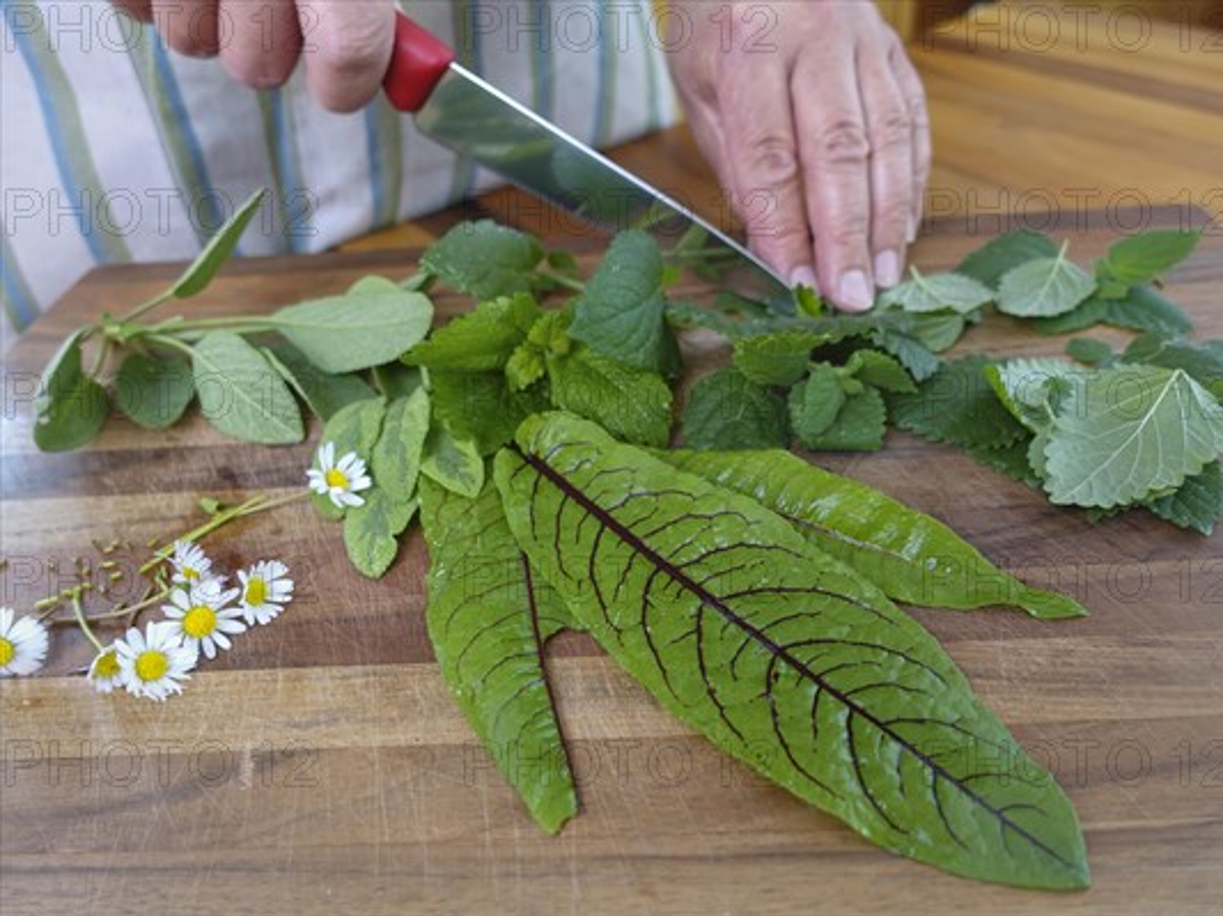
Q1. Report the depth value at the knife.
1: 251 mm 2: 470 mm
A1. 2

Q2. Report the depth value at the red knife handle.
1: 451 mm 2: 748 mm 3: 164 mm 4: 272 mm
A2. 1

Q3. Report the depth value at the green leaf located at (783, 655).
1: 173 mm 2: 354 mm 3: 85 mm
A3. 2

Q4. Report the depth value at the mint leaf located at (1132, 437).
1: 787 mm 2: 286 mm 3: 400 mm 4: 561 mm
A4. 3

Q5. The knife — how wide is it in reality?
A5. 19 mm

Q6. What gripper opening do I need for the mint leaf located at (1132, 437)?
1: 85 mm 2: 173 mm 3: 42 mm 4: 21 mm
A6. 3

